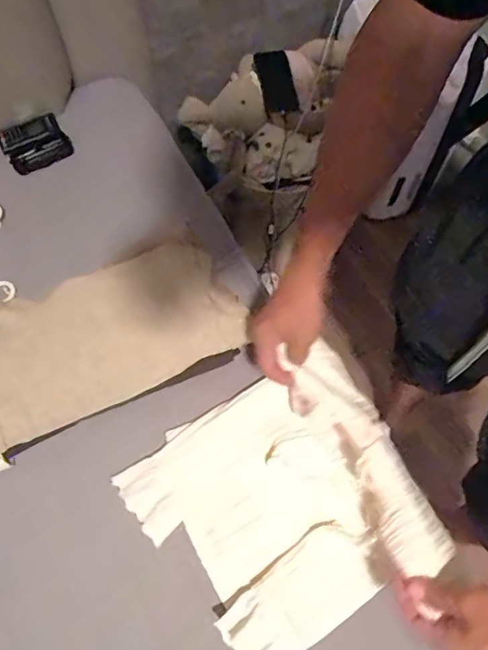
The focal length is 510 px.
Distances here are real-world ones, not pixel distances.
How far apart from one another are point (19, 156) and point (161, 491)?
0.63 metres

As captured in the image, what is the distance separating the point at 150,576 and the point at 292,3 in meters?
1.19

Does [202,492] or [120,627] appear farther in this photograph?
[120,627]

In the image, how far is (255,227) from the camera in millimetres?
1180

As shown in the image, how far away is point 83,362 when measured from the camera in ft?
2.14

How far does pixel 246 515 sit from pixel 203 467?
80 millimetres

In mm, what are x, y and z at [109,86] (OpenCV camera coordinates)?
(-280, -500, 1034)

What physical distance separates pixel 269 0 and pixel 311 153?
14.30 inches

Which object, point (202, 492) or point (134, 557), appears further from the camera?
point (134, 557)

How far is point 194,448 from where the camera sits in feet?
2.20

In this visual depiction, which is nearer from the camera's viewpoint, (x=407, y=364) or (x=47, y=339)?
(x=47, y=339)

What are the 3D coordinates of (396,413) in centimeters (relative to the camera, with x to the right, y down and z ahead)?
(33.4, 19.3, 112.2)

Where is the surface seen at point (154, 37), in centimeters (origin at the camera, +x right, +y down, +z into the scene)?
(-19.1, -61.4, 105.2)

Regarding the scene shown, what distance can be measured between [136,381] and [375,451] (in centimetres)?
31.0

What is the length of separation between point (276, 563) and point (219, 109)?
2.941 feet

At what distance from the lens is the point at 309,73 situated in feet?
3.52

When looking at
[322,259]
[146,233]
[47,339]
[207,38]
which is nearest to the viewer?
[322,259]

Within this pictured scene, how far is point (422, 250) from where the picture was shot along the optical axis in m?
0.66

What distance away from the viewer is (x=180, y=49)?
1.13m

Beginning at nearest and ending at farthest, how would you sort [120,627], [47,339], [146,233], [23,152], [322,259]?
[322,259]
[47,339]
[120,627]
[23,152]
[146,233]

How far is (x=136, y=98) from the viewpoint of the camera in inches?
44.12

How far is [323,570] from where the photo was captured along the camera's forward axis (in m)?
0.60

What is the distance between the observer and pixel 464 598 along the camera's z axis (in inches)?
17.94
